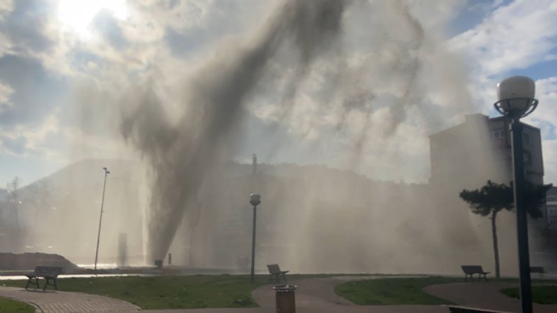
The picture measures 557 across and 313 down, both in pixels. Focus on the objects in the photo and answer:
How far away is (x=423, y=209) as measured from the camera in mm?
65000

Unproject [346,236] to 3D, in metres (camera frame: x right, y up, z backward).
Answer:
(8.45, -9.93, -60.25)

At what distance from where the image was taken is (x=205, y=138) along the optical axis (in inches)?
1811

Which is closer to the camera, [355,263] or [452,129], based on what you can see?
[355,263]

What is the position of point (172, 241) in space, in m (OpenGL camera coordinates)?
(-10.35, -8.31, -47.16)

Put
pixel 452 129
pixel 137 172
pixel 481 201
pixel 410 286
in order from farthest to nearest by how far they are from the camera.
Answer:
pixel 452 129, pixel 137 172, pixel 481 201, pixel 410 286

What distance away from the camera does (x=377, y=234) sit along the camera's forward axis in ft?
198

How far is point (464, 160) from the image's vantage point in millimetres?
65938

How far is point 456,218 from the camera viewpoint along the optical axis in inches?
2343

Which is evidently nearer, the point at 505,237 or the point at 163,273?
the point at 163,273

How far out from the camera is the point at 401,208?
66.5 m

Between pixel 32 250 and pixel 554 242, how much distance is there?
2835 inches

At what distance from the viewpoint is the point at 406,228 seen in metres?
61.2

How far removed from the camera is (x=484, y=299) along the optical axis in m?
16.7

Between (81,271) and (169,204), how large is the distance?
15.3 m

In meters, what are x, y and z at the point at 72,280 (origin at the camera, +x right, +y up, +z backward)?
(-9.45, -5.69, -22.16)

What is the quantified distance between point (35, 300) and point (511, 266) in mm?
42067

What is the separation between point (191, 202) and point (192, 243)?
1029 cm

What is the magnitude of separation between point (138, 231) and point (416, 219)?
4349 centimetres

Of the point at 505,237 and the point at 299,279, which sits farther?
the point at 505,237

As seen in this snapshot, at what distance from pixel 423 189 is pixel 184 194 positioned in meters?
40.2

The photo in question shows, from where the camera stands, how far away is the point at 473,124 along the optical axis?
66688 mm

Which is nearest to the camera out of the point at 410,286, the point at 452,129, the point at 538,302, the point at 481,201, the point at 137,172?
the point at 538,302
